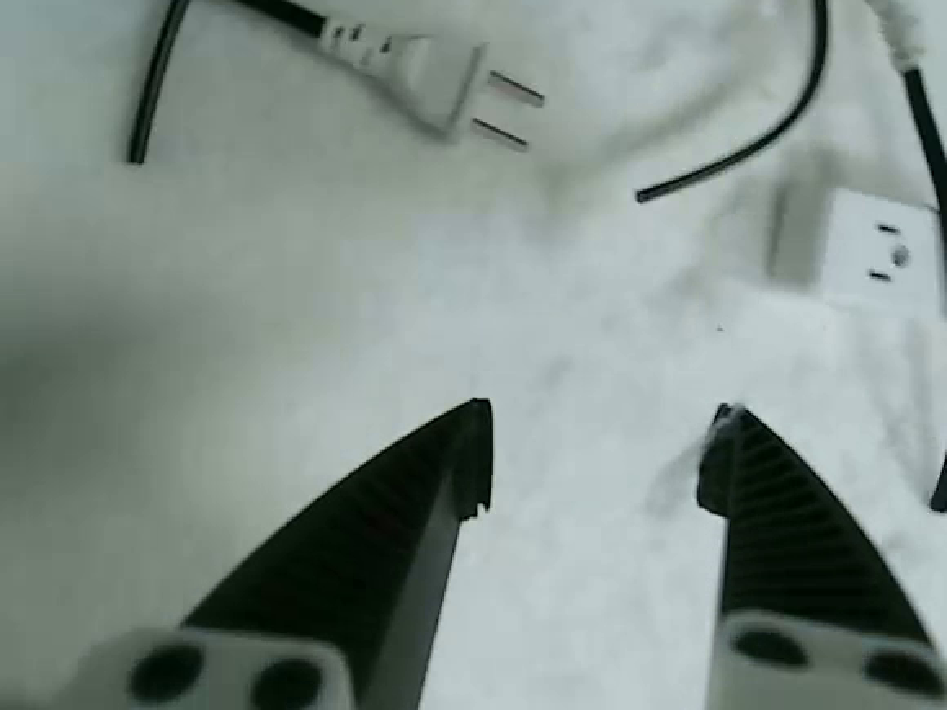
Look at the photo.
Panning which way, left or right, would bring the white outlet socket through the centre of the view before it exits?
right
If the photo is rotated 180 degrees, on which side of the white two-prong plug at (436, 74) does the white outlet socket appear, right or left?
left
